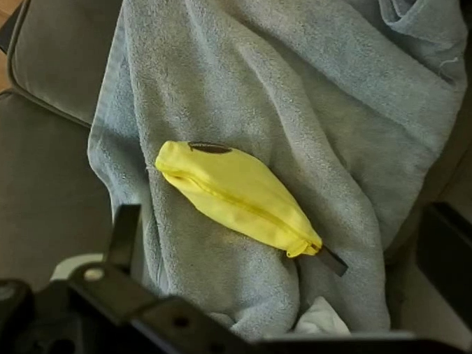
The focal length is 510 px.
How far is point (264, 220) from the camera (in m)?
0.559
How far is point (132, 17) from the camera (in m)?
0.562
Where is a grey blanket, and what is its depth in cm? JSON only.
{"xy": [287, 54], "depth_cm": 54.8}
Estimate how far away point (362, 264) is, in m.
0.572
